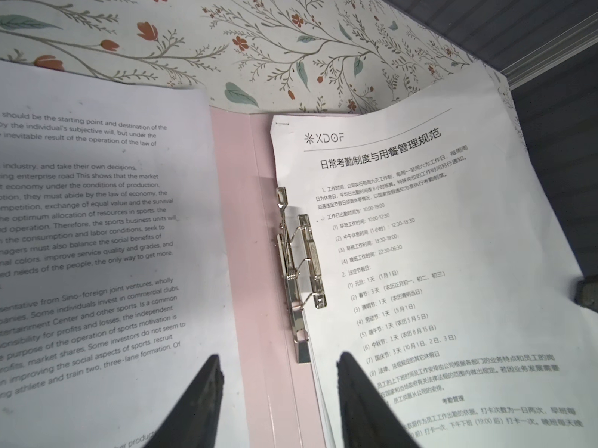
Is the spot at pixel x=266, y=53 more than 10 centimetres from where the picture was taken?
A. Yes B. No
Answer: A.
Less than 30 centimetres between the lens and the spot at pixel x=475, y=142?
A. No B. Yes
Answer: B.
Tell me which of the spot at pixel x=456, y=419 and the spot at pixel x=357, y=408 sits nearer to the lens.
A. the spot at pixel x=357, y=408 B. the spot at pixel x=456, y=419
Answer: A.
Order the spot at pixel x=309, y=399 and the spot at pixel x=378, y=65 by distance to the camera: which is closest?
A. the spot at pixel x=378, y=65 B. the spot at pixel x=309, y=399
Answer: B.
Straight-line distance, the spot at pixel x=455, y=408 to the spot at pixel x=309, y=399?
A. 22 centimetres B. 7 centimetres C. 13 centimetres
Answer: C.
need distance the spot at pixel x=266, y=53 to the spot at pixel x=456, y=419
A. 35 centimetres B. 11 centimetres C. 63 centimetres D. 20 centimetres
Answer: A.
